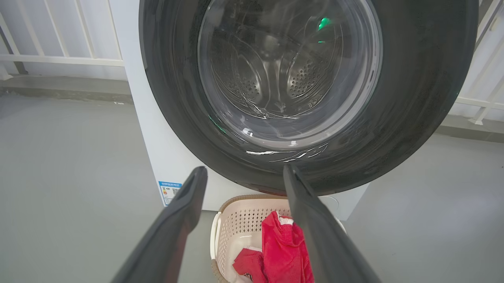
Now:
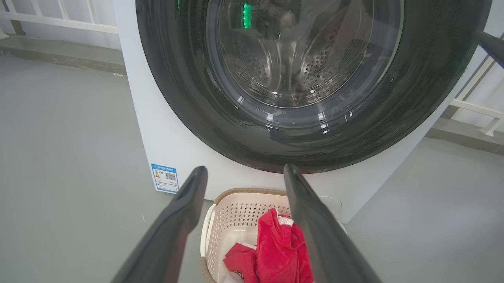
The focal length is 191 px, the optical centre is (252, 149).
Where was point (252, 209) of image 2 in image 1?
[255, 215]
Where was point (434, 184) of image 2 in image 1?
[429, 175]
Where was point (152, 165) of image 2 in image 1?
[160, 182]
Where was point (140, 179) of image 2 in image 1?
[148, 198]
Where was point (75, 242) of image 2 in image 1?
[92, 261]
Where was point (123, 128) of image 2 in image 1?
[128, 152]
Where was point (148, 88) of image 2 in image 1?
[152, 113]
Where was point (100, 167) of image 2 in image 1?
[109, 190]
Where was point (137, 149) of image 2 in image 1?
[143, 170]
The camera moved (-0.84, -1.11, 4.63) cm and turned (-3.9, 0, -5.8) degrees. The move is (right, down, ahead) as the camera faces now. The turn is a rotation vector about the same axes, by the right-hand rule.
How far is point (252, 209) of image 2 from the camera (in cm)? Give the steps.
In image 1: (255, 215)
Lens distortion: small
Corrected for the turn = (255, 215) rotated by (3.9, 0, 5.8) degrees = (249, 201)
Shift in y = 201 - 209 = -8 px, too small to triangulate
Depth ≈ 50.4 cm
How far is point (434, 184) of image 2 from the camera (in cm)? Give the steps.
In image 1: (429, 175)
Lens distortion: too large to triangulate
Depth ≈ 91.5 cm
